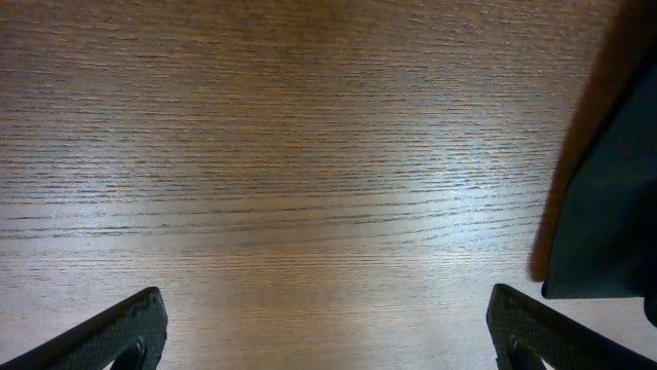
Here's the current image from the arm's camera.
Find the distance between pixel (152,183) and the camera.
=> I'd say 139 millimeters.
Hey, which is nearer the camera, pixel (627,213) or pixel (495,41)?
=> That would be pixel (495,41).
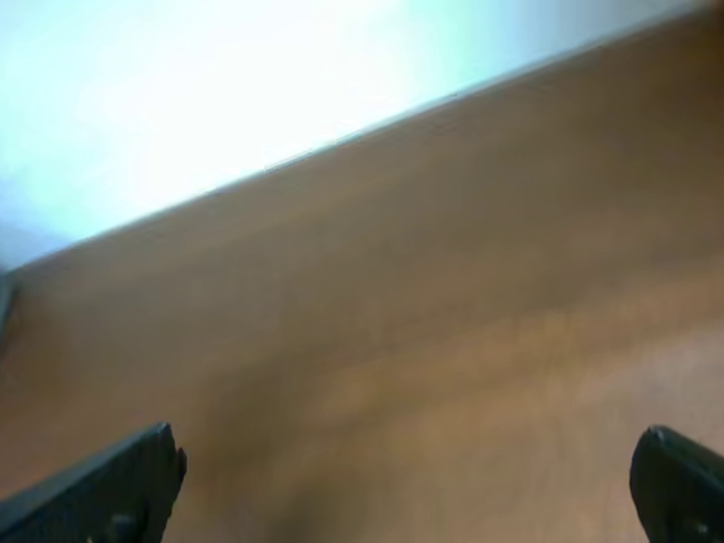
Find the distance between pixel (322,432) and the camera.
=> I'd say 441 millimeters.
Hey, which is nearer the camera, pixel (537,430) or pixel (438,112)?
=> That would be pixel (537,430).
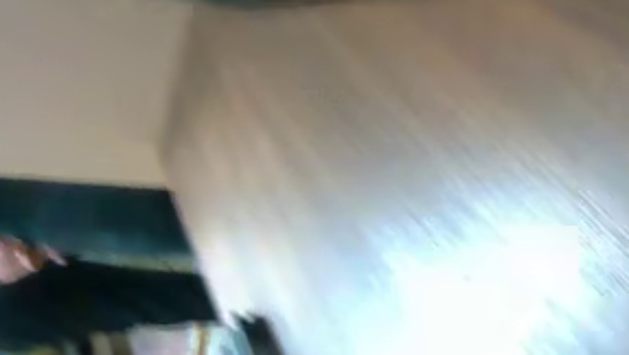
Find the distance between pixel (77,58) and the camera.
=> I'd say 780 millimeters.
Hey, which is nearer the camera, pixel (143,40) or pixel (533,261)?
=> That would be pixel (533,261).
